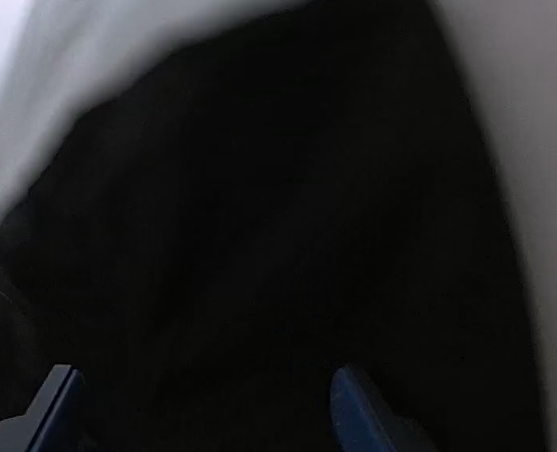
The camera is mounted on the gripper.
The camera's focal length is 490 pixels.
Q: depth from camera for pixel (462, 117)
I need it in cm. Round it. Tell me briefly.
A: From where the picture was taken, pixel (462, 117) is about 13 cm away.
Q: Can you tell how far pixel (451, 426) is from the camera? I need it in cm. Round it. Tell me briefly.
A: Seen from the camera, pixel (451, 426) lies at a depth of 11 cm.
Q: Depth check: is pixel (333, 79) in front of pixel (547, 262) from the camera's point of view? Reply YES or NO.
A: NO
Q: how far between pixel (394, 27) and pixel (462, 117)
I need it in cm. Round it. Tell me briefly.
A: Between pixel (394, 27) and pixel (462, 117), the distance is 5 cm.
